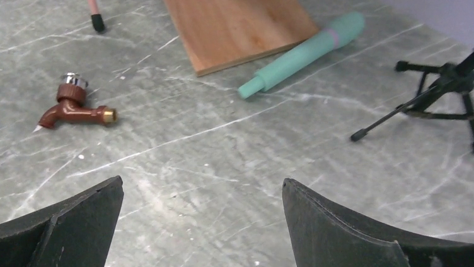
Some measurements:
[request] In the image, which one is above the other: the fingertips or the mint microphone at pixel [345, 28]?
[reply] The mint microphone at pixel [345, 28].
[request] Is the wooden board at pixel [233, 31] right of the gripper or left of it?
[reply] Right.
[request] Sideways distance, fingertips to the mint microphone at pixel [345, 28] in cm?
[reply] 20.9 centimeters to the right.
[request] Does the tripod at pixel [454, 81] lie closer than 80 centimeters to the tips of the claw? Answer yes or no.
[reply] Yes.
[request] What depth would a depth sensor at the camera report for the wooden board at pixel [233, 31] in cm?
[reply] 45.6 centimeters.
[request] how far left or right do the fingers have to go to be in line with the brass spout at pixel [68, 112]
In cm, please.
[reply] 19.5 centimeters to the left.
